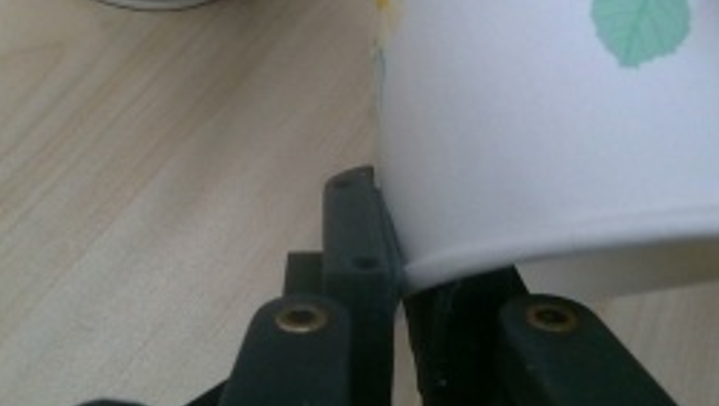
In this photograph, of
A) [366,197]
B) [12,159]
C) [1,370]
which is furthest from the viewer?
[12,159]

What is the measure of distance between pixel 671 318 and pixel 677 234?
125 mm

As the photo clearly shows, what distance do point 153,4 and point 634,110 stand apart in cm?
15.5

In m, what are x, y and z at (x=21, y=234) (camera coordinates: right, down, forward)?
(-0.081, 0.008, 0.145)

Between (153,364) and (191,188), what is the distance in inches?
1.82

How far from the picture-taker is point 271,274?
0.514 feet

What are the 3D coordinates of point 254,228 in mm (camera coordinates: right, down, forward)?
(-27, 7, 162)

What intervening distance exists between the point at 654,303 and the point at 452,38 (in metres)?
0.129

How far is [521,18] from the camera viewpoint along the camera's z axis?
82 millimetres

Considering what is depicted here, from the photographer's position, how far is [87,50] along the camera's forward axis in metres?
0.175

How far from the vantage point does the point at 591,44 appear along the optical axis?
0.079 m

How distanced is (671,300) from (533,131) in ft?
0.435

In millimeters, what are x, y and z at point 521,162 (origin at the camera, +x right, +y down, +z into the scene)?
(20, -5, 78)

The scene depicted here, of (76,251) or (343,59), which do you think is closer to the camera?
(76,251)

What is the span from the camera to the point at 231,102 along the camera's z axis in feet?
0.589

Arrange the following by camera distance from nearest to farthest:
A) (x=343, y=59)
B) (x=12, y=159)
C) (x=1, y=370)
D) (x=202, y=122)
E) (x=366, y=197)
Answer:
(x=366, y=197) < (x=1, y=370) < (x=12, y=159) < (x=202, y=122) < (x=343, y=59)

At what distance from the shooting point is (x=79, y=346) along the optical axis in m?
0.137

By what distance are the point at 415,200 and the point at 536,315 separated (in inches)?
0.98

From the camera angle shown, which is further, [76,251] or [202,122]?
[202,122]

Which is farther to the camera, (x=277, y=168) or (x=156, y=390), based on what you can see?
(x=277, y=168)

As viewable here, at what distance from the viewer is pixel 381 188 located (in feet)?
0.334

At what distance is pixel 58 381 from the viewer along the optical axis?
13.3cm

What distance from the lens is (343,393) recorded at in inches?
2.34
